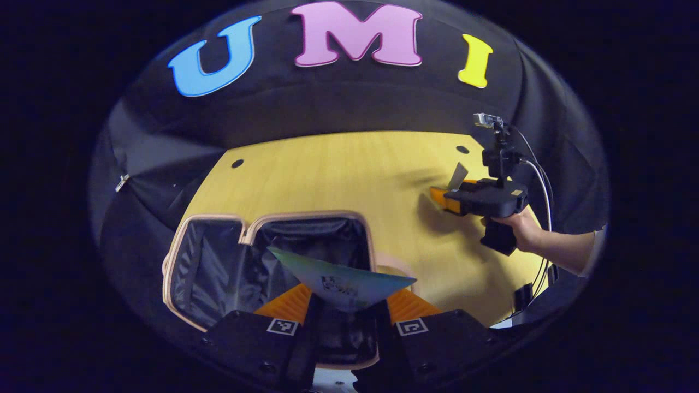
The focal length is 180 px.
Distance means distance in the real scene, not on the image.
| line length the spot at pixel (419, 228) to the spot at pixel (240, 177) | 0.547 metres |
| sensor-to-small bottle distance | not in frame |
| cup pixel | not in frame |
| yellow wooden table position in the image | (339, 174) |
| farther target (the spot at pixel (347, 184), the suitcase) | the spot at pixel (347, 184) |
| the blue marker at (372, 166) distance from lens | not in this picture |
